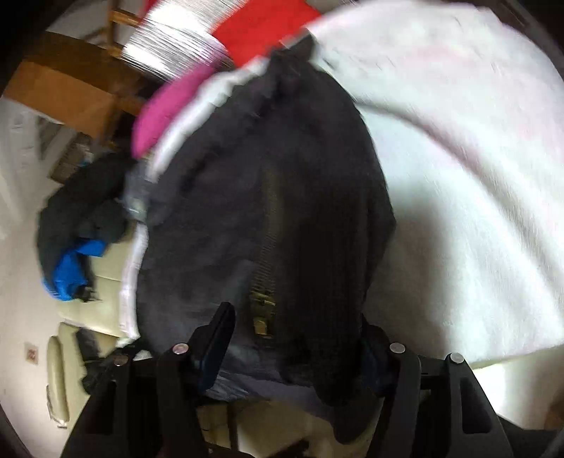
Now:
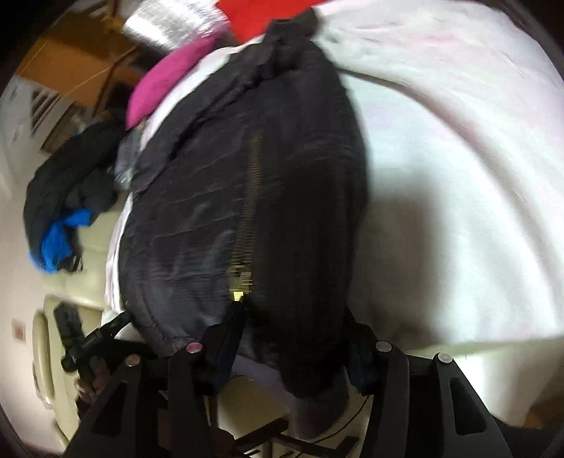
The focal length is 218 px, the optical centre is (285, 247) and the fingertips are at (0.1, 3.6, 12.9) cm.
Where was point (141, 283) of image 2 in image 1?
[160, 315]
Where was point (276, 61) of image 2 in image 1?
[280, 92]
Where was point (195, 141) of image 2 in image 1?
[205, 175]
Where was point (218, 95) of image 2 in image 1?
[224, 128]
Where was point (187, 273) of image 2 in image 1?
[207, 303]
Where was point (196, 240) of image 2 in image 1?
[215, 272]
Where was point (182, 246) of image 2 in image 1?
[200, 278]
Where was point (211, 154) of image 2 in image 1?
[224, 187]
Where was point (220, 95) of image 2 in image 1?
[227, 127]
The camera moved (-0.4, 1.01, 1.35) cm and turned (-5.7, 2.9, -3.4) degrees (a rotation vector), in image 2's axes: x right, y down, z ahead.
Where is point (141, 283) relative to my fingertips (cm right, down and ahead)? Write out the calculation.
Match in image 1: (160, 315)
Lens distortion: too large to triangulate
Depth ≈ 21.0 cm
Right of the camera ≈ -16.7 cm
Down from the camera ≈ 4.2 cm
From the fingertips = (right, down, depth) - fingertips = (-16.7, 4.2, 21.0) - (0.1, 3.6, 12.9) = (-16.8, 0.6, 8.1) cm
Between the fingers? no
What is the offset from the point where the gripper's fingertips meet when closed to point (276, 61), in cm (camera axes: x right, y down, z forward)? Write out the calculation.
Match in image 1: (280, 92)
Lens distortion: too large to triangulate
Depth ≈ 17.1 cm
Right of the camera ≈ -1.0 cm
Down from the camera ≈ -20.3 cm
From the fingertips = (right, down, depth) - fingertips = (-1.0, -20.3, 17.1) - (0.1, 3.6, 12.9) = (-1.1, -23.9, 4.2) cm
Between the fingers? no
